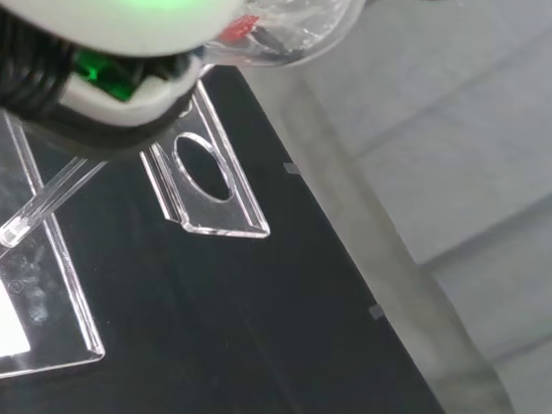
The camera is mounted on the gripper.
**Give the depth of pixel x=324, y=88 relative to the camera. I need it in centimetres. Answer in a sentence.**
Pixel x=324, y=88 sits about 104.3 cm away.

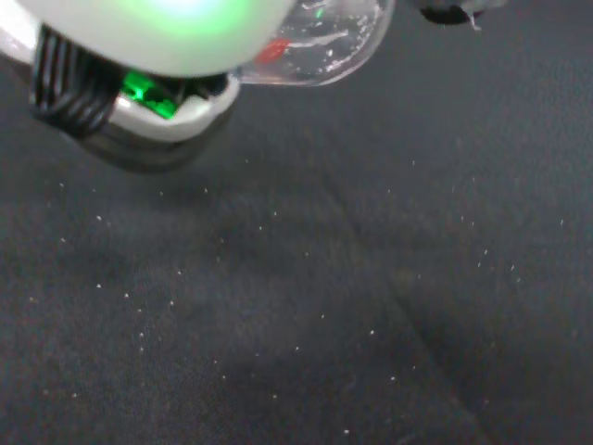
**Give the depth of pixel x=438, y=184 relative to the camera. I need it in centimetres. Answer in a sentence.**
Pixel x=438, y=184 sits about 21.6 cm away.

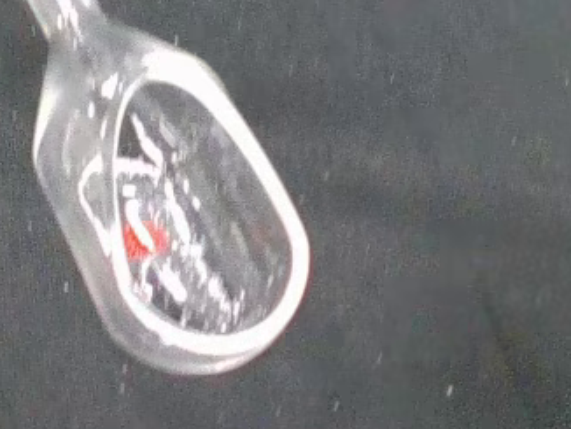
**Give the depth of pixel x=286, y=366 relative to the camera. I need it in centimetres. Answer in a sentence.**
Pixel x=286, y=366 sits about 18.3 cm away.

